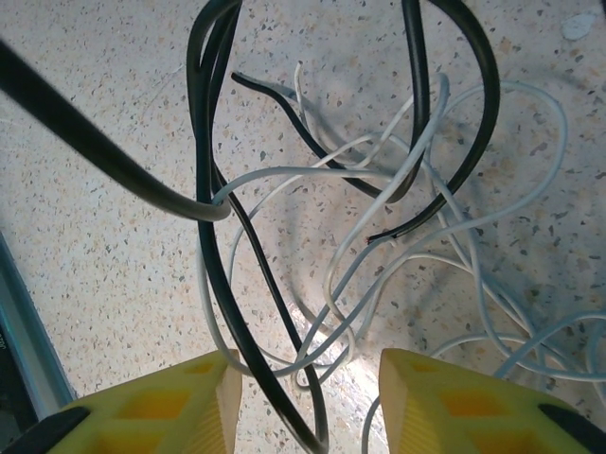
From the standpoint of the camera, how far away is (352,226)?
13.9cm

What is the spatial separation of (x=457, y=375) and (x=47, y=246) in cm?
28.4

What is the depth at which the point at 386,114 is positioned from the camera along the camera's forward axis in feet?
0.444

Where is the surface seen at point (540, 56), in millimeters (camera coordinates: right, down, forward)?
(71, -53, 111)

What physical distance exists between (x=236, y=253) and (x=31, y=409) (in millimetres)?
216

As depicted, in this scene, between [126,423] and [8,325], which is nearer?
[126,423]

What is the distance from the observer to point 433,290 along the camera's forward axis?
0.400 ft

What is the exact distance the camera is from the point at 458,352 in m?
0.116

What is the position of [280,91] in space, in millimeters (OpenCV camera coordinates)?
(-10, -61, 162)

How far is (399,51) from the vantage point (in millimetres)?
135

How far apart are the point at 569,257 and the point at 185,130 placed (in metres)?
0.174

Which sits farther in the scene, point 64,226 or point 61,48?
point 61,48

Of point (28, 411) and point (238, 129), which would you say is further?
point (28, 411)

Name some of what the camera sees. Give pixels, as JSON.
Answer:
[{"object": "black strand", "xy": [248, 332]}]

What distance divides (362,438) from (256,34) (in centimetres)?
17.6

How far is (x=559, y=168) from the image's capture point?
0.106 m

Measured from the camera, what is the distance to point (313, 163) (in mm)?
150

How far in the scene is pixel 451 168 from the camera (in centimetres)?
12.2
